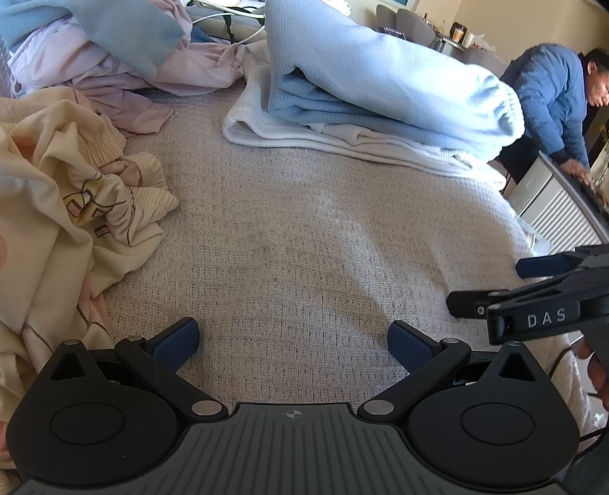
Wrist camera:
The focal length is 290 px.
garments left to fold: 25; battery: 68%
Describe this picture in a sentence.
A black gripper faces a light textured fabric surface with crumpled clothes on the left and folded cloths at the back, while a person in a blue jacket leans over at the upper right.
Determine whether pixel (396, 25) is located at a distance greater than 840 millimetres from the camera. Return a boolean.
True
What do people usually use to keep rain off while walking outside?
An umbrella
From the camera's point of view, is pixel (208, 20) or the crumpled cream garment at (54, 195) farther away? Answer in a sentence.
Of the crumpled cream garment at (54, 195) and pixel (208, 20), the one farther from the camera is pixel (208, 20).
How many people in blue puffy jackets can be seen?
There is one person in a blue puffy jacket.
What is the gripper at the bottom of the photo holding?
Nothing; its jaws are open
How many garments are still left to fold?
25 garments
